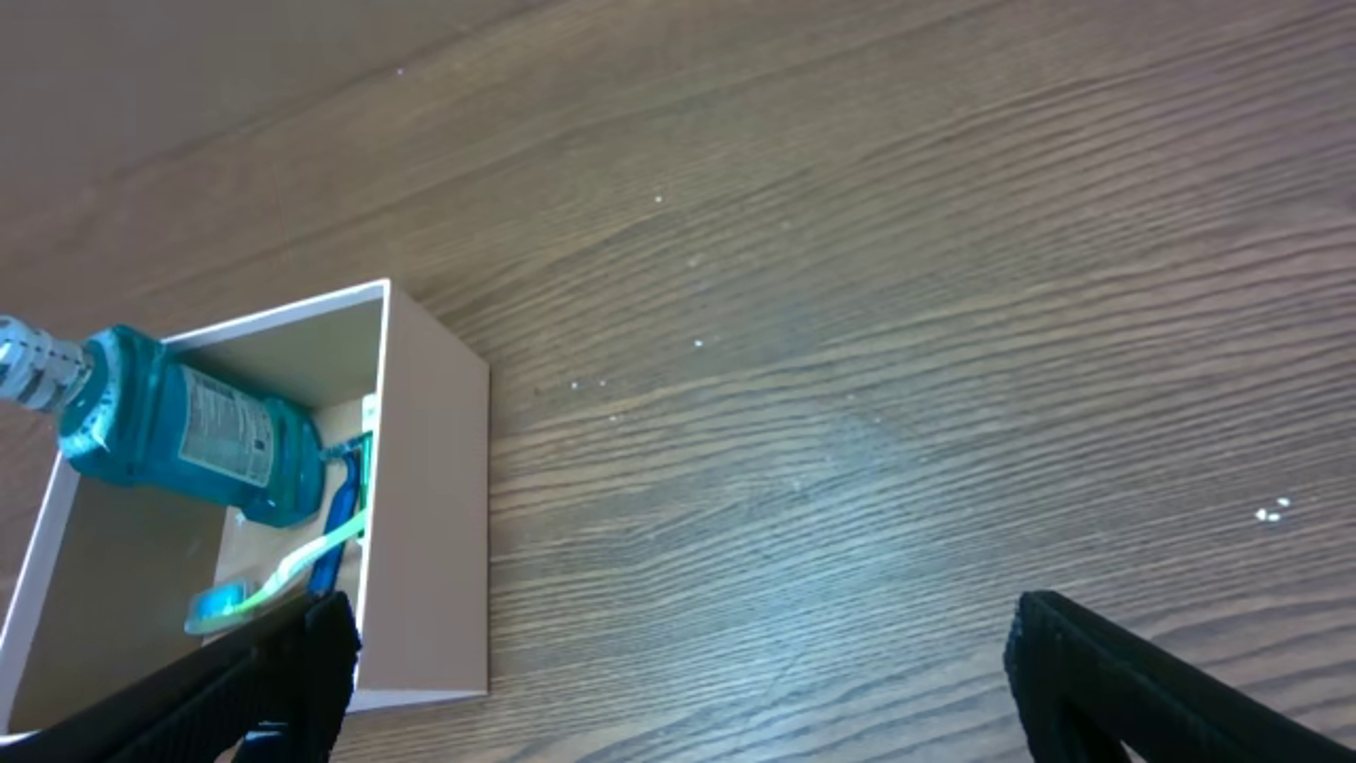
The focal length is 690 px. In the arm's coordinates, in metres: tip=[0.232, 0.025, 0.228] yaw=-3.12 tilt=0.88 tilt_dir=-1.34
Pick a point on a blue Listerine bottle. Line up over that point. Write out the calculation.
Blue Listerine bottle: pixel (162, 427)
Where the gripper would land: (804, 670)
Offset right in the image ≈ -0.286 m
Offset up in the image ≈ 0.104 m
Image right, in the arm's axes = (cos(yaw), sin(yaw)) = (cos(-3.12), sin(-3.12)) = (-1.000, -0.022)
Image up, in the arm's axes = (-sin(yaw), cos(yaw)) = (0.022, -1.000)
Move = offset right × image right + offset up × image up = -0.286 × (-1.000, -0.022) + 0.104 × (0.022, -1.000) = (0.288, -0.098) m
Target = tip + move = (0.232, 0.025) + (0.288, -0.098) = (0.520, -0.073) m
Length of the move = √(0.288² + (-0.098)²) = 0.304 m
Lined up before the move (within 0.02 m)? 0.304 ≥ 0.02, so no
